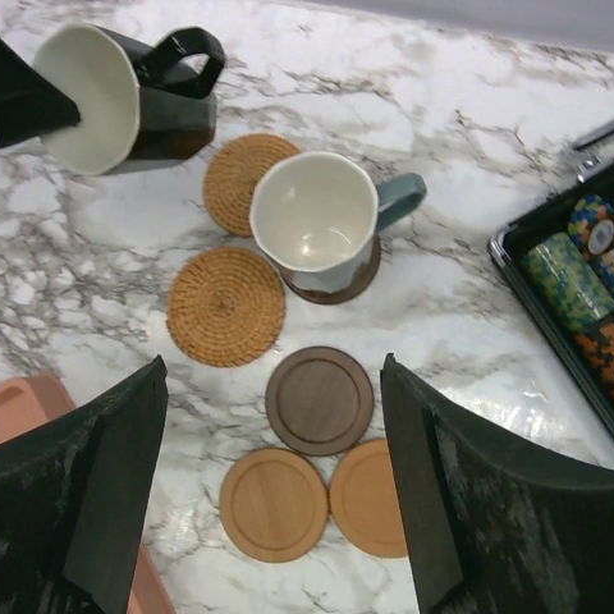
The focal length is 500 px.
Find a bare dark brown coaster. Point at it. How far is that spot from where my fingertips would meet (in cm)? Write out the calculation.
Where the fingertips would meet: pixel (273, 376), depth ≈ 14.9 cm
Bare dark brown coaster: pixel (320, 399), depth ≈ 41.5 cm
Ahead = object depth - fingertip depth = 41.5 - 14.9 = 26.6 cm
Right of the fingertips ≈ 2.8 cm
Down from the fingertips ≈ 5.5 cm
Total distance = √(ahead² + right² + down²) = √(26.6² + 2.8² + 5.5²) = 27.3 cm
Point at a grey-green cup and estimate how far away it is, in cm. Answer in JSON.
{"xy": [322, 224], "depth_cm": 35.5}
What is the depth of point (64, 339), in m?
0.466
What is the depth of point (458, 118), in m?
0.446
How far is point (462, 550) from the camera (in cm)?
8.0
